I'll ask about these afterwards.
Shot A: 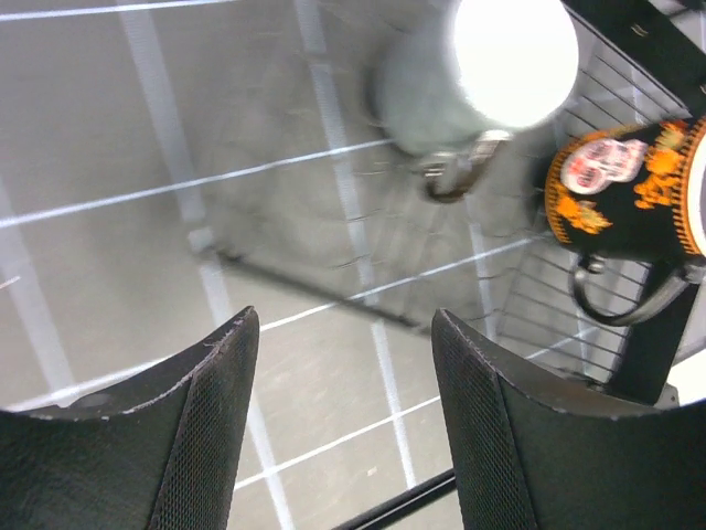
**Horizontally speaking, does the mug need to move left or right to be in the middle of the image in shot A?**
left

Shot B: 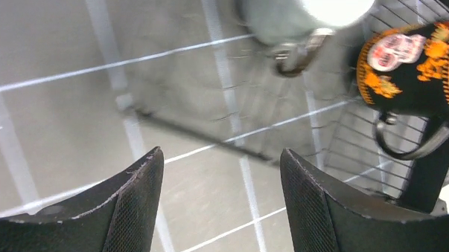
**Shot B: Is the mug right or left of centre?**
right

